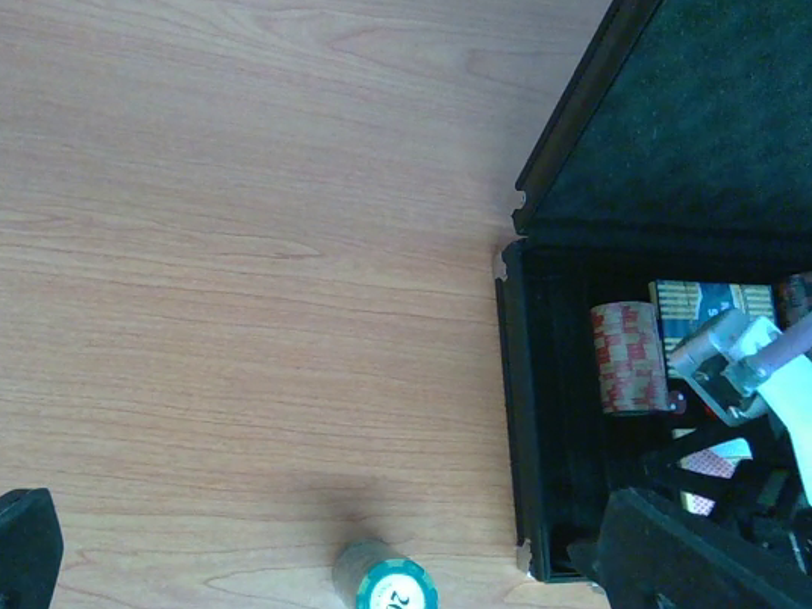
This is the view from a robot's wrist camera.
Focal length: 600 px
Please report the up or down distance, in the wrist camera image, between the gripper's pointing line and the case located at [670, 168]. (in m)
up: 0.003 metres
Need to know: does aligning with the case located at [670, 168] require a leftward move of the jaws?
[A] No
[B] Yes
[A] No
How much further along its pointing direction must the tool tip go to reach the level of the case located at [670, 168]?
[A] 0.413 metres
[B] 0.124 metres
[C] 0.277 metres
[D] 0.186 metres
[C] 0.277 metres
